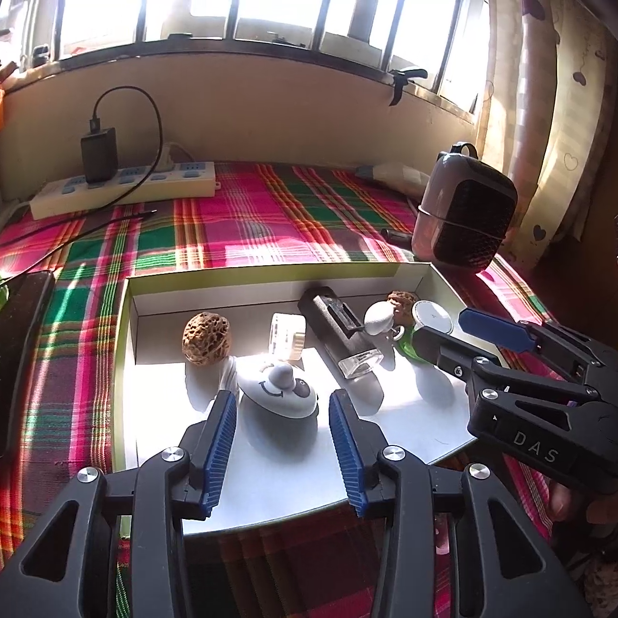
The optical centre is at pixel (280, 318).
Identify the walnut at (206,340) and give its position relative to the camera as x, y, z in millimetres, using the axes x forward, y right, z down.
[154, -40, 9]
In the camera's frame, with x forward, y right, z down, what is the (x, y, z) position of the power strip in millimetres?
[306, -111, -172]
